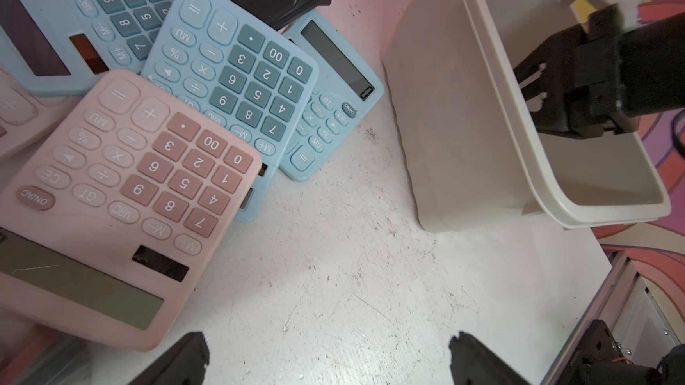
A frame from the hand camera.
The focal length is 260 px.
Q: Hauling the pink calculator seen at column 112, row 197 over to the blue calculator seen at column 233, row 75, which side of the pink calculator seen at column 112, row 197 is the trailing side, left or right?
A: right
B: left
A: B
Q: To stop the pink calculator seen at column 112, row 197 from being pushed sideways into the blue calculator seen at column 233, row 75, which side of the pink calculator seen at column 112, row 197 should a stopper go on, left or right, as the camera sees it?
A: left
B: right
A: B
